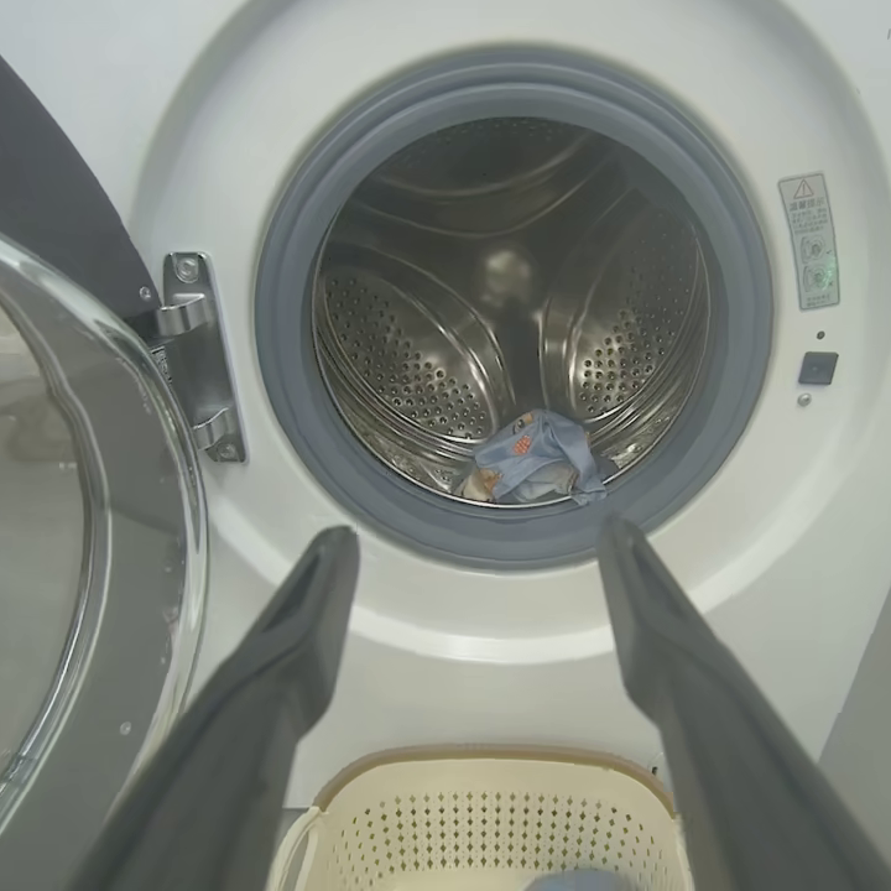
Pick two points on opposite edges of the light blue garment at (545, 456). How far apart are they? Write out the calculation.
Real size: about 10.8 cm
Edge pixels: (473, 455), (593, 457)
Size in the image = sqrt((593 - 473)^2 + (457 - 455)^2) = 120 px
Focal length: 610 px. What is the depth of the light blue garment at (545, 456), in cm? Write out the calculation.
Distance = focal length * real size / size in the image = 610 * 10.8 / 120 = 54.9 cm
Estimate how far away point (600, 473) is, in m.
0.512
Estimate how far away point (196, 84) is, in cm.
34.0
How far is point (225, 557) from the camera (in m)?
0.453
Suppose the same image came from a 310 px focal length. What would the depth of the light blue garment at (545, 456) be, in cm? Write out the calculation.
Distance = focal length * real size / size in the image = 310 * 10.8 / 120 = 27.9 cm
